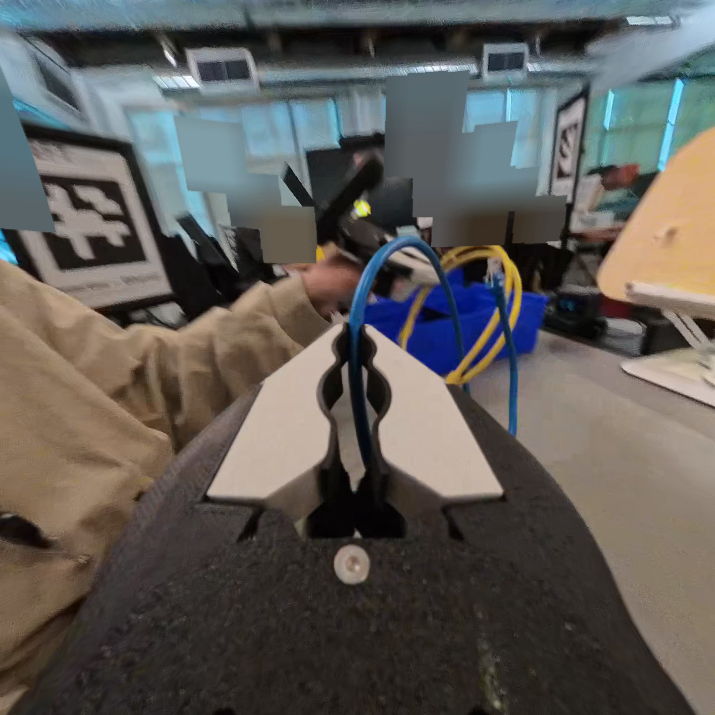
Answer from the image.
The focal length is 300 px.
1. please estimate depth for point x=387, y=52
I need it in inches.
approx. 150.4 in
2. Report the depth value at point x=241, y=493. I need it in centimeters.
approx. 6.4 cm
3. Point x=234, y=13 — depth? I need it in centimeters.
approx. 252.0 cm
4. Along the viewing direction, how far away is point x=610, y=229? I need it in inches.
approx. 94.3 in
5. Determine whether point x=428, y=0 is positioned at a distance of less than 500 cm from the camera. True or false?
true
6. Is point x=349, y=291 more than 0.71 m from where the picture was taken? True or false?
false
